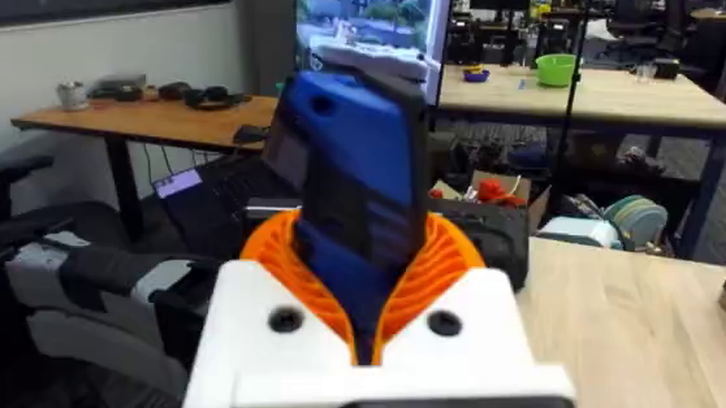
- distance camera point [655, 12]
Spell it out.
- five hundred ninety centimetres
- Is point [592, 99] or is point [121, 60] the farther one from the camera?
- point [121, 60]
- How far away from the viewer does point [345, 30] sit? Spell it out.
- one hundred fifty-eight centimetres
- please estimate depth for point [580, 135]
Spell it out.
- two hundred sixty-two centimetres
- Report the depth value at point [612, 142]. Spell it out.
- two hundred fifty-four centimetres
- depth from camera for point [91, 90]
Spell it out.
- two hundred nineteen centimetres
